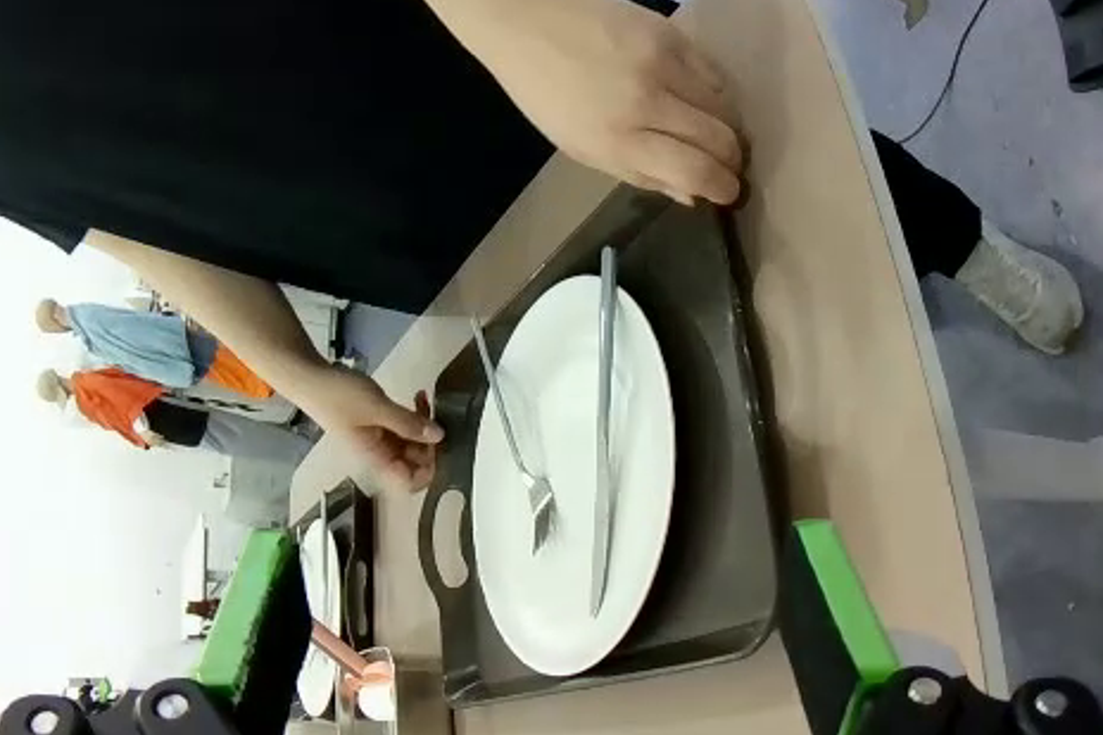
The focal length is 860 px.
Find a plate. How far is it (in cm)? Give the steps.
Location: (547, 372)
Opposite edges: (560, 675), (587, 276)
Apparent size = √((587 - 560)² + (675 - 276)²) = 400 px
True size ≈ 26.1 cm
Distance from the camera = focal length × true size / apparent size = 860 × 26.1 / 400 = 56.1 cm
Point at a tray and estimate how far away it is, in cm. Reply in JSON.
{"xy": [707, 612], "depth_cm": 42.9}
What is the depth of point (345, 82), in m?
0.639
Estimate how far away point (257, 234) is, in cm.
72.8
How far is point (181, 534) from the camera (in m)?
4.484
